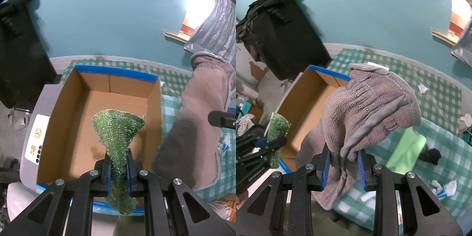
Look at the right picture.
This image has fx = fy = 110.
How far is the grey microfibre towel at pixel (x=366, y=109) from me, looking through this camera? -> 9.0 cm
What's the distance to the pale green cloth at pixel (x=406, y=147) from the camera position? -> 28.9 cm
In terms of distance from the camera, does the spot at (x=378, y=135) exceed the green-and-white checked cloth at pixel (x=437, y=86)? Reply YES or NO. -> NO
